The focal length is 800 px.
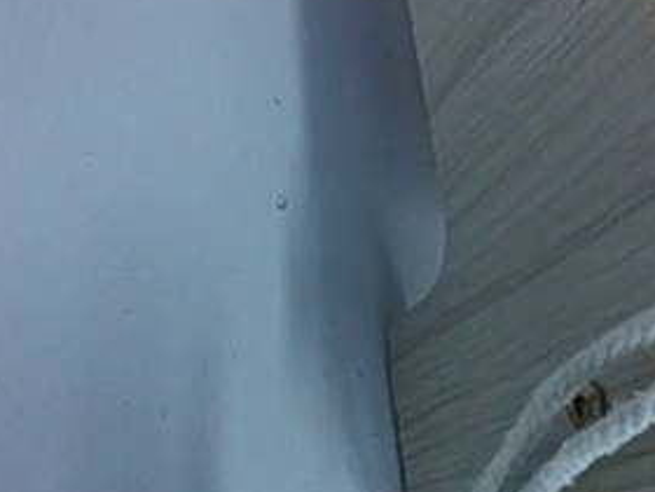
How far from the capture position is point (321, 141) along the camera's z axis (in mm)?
297

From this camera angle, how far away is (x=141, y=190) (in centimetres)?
26.4

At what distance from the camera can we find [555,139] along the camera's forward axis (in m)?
0.191

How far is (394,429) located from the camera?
0.260 metres

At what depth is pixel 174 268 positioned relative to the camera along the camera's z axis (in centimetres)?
25.7

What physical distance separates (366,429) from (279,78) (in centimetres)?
13.6

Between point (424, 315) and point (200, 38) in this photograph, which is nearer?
point (424, 315)

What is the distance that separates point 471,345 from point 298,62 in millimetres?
144

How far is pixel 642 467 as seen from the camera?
0.150 meters

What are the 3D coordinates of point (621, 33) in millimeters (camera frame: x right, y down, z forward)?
(66, -50, 171)

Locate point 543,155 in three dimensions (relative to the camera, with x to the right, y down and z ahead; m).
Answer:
(0.054, -0.023, 0.195)

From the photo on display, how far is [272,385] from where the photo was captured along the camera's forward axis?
25.2 cm

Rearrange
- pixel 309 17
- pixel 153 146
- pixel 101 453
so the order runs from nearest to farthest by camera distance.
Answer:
pixel 101 453
pixel 153 146
pixel 309 17

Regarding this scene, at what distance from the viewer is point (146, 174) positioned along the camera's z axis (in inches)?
10.53

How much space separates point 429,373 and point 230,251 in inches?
3.05

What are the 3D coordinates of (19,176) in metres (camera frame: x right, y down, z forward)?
(-0.102, -0.024, 0.251)

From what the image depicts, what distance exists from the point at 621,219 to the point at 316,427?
12.6cm

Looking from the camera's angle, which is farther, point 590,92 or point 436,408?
point 436,408

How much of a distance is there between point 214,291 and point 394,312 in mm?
64

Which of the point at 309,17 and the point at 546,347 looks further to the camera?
the point at 309,17

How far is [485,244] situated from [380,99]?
4.59 inches

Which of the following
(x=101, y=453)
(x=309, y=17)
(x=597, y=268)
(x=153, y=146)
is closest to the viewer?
(x=597, y=268)

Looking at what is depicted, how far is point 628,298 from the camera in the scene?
163 millimetres
